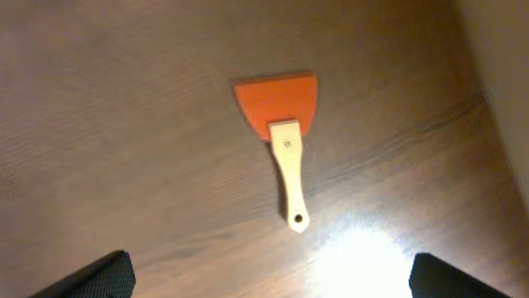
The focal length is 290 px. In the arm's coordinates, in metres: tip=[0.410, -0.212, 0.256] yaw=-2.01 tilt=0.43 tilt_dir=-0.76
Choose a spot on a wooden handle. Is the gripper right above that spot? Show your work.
Wooden handle: pixel (284, 129)
Where the gripper would land: (238, 184)
Offset right in the image ≈ 0.050 m
Offset up in the image ≈ 0.065 m
Image right, in the arm's axes = (cos(yaw), sin(yaw)) = (cos(-2.01), sin(-2.01)) = (-0.425, -0.905)
Image up, in the arm's axes = (-sin(yaw), cos(yaw)) = (0.905, -0.425)
Move = offset right * image right + offset up * image up = 0.050 * (-0.425, -0.905) + 0.065 * (0.905, -0.425) = (0.038, -0.073) m
Goal = tip + move = (0.410, -0.212) + (0.038, -0.073) = (0.448, -0.285) m
Distance to move = sqrt(0.038^2 + (-0.073)^2) = 0.082 m
Lined up (within 0.02 m)? 0.082 >= 0.02, so no
